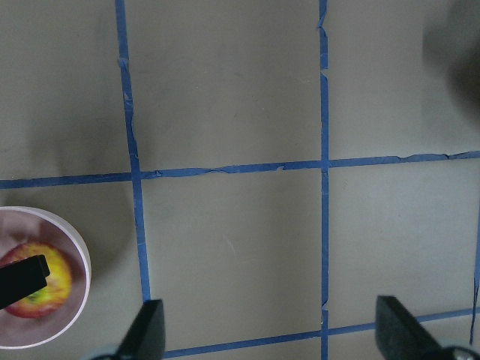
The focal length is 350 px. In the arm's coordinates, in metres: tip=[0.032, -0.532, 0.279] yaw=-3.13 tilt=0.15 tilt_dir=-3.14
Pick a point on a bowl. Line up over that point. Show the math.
Bowl: pixel (22, 224)
Where the gripper would land: (219, 206)
Offset right in the picture ≈ -0.224 m
Offset up in the picture ≈ -0.011 m
Picture right, in the arm's axes = (cos(yaw), sin(yaw)) = (cos(-3.13), sin(-3.13)) = (-1.000, -0.012)
Picture up, in the arm's axes = (-sin(yaw), cos(yaw)) = (0.012, -1.000)
Move = offset right × picture right + offset up × picture up = -0.224 × (-1.000, -0.012) + (-0.011) × (0.012, -1.000) = (0.224, 0.014) m
New position = tip + move = (0.032, -0.532) + (0.224, 0.014) = (0.256, -0.518) m
Distance to move = √(0.224² + 0.014²) = 0.224 m
Already lined up (within 0.02 m)? 0.224 ≥ 0.02, so no
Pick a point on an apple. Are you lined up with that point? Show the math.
Apple: pixel (46, 300)
Where the gripper would land: (219, 206)
Offset right in the picture ≈ -0.192 m
Offset up in the picture ≈ -0.088 m
Picture right, in the arm's axes = (cos(yaw), sin(yaw)) = (cos(-3.13), sin(-3.13)) = (-1.000, -0.012)
Picture up, in the arm's axes = (-sin(yaw), cos(yaw)) = (0.012, -1.000)
Move = offset right × picture right + offset up × picture up = -0.192 × (-1.000, -0.012) + (-0.088) × (0.012, -1.000) = (0.191, 0.090) m
New position = tip + move = (0.032, -0.532) + (0.191, 0.090) = (0.223, -0.442) m
Distance to move = √(0.191² + 0.090²) = 0.211 m
Lined up (within 0.02 m)? 0.211 ≥ 0.02, so no
